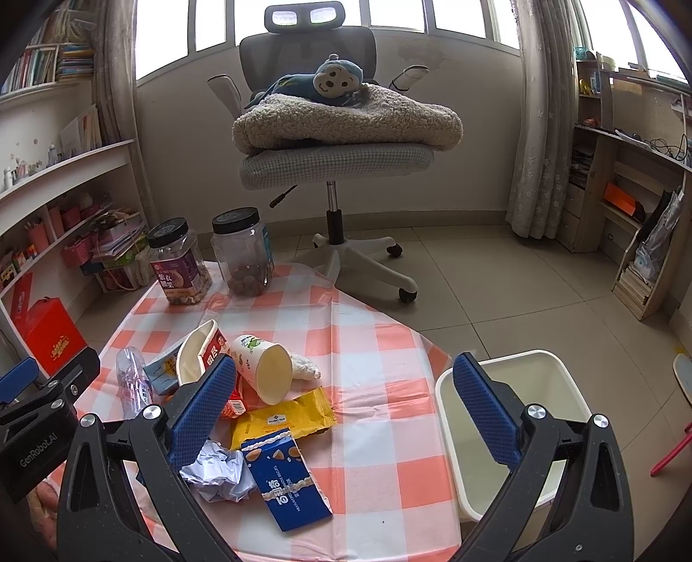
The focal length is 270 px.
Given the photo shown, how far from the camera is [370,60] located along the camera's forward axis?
726 mm

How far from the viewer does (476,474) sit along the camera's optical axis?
13.38 inches

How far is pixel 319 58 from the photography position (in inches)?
29.96

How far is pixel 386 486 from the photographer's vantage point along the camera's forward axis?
21.5cm

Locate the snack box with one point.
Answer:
[286, 480]

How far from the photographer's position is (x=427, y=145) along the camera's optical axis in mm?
575

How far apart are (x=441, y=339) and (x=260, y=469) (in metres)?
0.64

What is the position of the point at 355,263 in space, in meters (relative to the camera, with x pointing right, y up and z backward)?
(0.032, 0.063, -0.885)

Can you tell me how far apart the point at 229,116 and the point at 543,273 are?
1.63 metres

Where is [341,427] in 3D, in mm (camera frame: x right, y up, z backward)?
(-5, -170, -282)

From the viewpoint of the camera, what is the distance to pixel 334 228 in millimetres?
868

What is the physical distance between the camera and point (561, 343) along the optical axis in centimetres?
63.9

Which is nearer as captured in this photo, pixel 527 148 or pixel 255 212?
pixel 255 212

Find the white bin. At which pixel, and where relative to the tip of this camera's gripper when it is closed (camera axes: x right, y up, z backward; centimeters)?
(550, 385), offset (32.7, -12.9, -18.2)

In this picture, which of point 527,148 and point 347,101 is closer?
point 347,101

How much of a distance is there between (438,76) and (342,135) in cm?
94.8

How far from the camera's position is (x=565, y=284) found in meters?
0.87

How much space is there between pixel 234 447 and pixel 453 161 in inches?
56.54

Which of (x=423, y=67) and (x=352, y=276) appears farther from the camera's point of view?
(x=352, y=276)
